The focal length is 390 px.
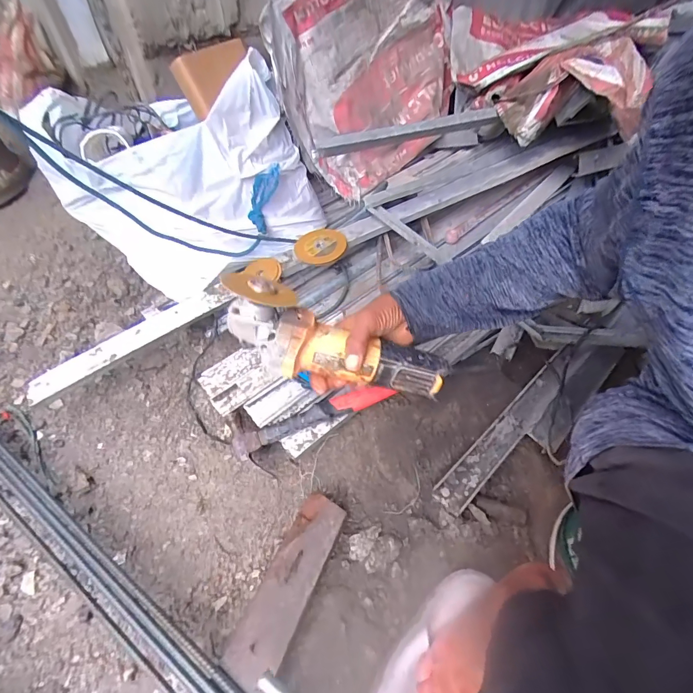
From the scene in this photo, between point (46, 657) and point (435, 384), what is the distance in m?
0.655

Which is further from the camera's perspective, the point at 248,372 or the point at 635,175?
the point at 248,372

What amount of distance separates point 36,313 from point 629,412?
3.506ft

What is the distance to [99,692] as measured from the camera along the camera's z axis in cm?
51.8

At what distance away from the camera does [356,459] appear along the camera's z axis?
27.15 inches

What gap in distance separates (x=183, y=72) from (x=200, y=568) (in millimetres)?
809

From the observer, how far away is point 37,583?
0.587 m

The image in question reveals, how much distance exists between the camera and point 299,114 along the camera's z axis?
0.826 m

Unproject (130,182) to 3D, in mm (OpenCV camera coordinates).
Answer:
(-374, -284, 671)

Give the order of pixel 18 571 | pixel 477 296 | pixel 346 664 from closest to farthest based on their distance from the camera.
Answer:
pixel 477 296 → pixel 346 664 → pixel 18 571

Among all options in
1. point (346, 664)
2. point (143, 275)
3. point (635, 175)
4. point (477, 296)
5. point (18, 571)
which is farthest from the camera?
point (143, 275)

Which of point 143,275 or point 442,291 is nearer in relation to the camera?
point 442,291

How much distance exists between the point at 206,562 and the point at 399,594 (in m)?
0.301

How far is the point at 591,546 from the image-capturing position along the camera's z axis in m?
0.231

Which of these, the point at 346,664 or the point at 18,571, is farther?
the point at 18,571

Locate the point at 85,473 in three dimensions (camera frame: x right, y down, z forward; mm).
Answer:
(-459, 224, 683)

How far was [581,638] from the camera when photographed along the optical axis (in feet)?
0.568

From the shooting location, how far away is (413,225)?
2.789 feet

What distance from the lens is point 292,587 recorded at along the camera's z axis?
53.1cm

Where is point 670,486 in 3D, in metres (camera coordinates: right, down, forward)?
(0.201, 0.087, 0.241)

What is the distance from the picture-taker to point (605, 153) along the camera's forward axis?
0.866 metres

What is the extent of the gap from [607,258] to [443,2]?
922 millimetres

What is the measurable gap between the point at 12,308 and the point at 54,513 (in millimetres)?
504
